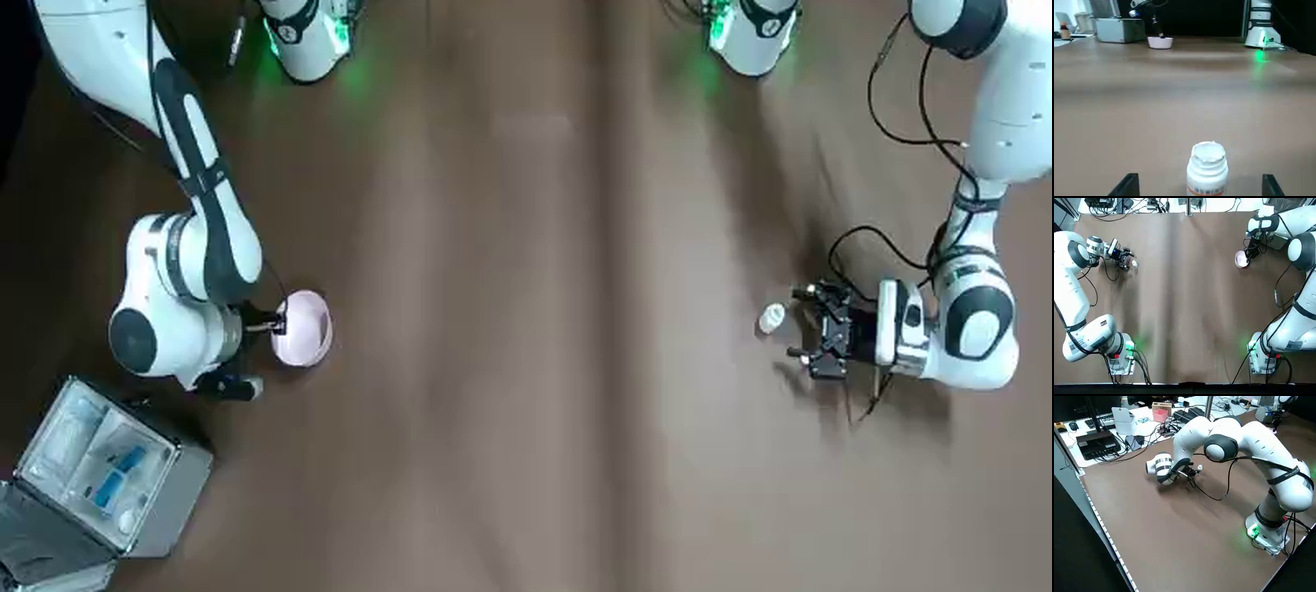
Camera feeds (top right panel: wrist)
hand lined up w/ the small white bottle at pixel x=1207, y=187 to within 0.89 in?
yes

